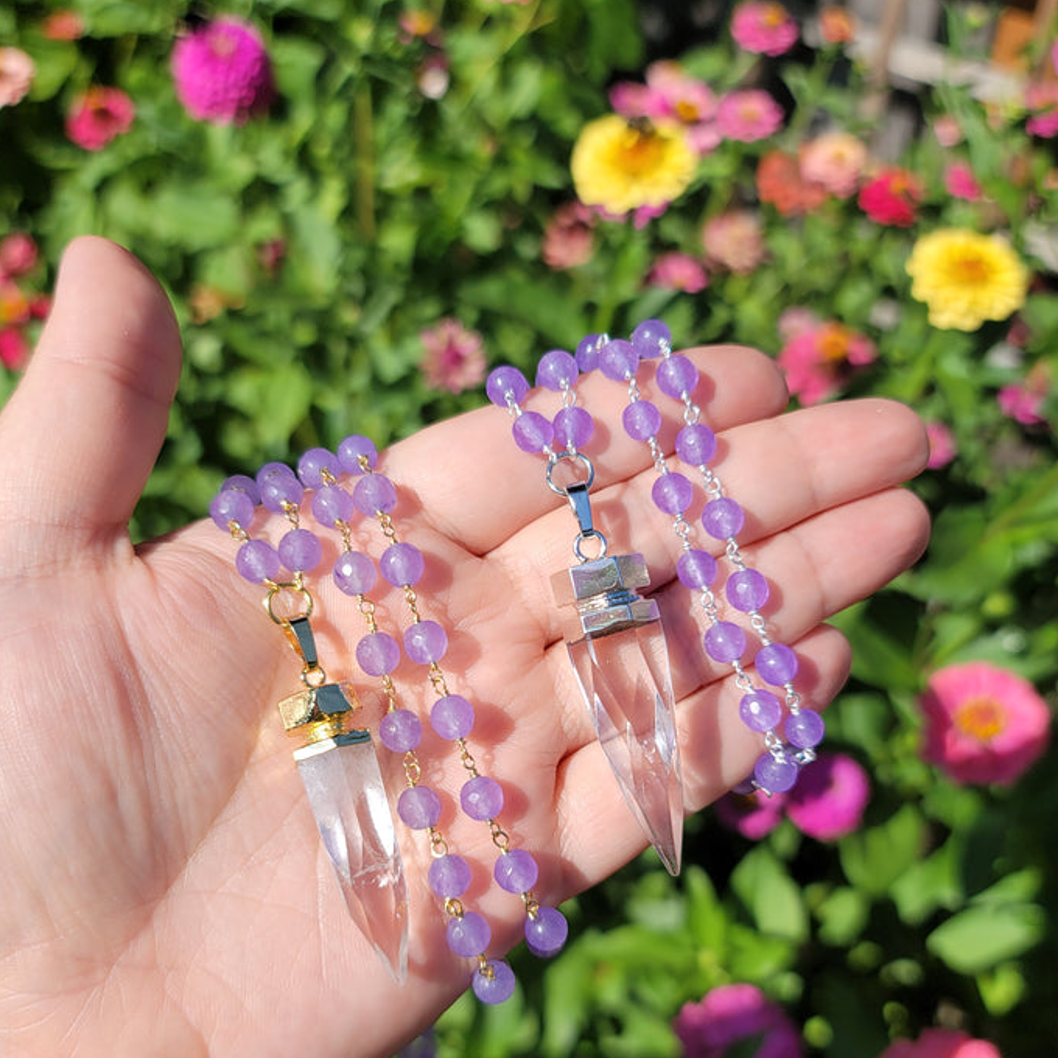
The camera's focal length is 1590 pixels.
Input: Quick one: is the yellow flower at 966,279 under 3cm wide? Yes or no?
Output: no
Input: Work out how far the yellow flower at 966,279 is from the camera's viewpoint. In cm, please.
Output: 71.9cm
